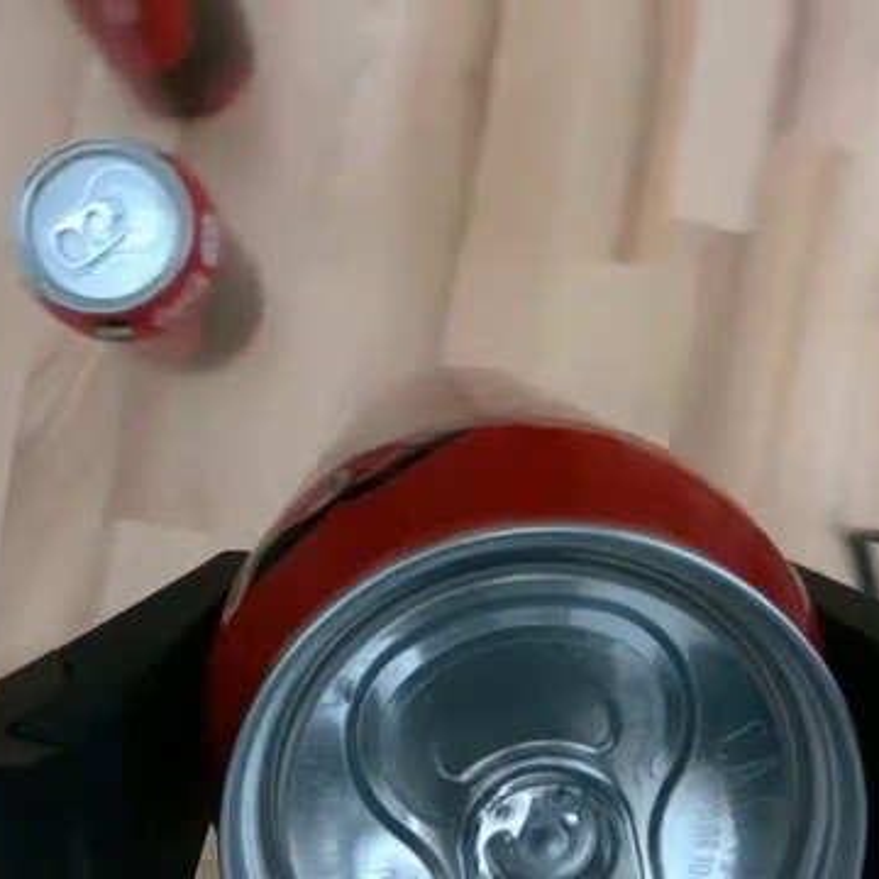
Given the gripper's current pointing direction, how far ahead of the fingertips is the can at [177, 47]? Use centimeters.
About 24.1 cm.
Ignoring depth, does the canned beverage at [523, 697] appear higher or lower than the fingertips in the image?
Lower.
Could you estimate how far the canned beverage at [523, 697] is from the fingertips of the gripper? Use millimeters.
About 35 mm.
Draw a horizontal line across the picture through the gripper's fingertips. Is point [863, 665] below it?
Yes.
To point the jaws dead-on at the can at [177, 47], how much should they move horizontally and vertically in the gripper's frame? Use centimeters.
Left 10.7 cm / up 9.3 cm.
